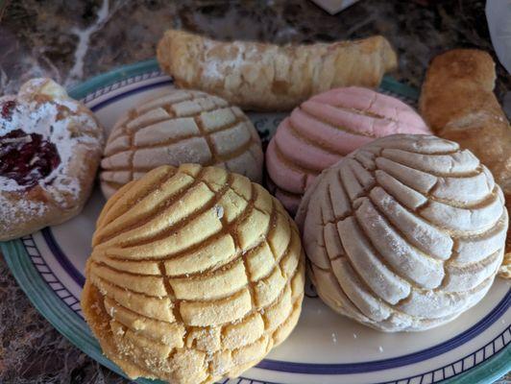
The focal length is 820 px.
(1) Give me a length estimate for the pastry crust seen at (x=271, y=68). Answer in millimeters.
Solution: roughly 153 mm
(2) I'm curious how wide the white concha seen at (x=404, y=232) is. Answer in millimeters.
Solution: roughly 98 mm
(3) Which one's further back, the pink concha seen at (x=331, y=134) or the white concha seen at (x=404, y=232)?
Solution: the pink concha
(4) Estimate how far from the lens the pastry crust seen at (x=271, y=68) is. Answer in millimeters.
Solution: roughly 536 mm
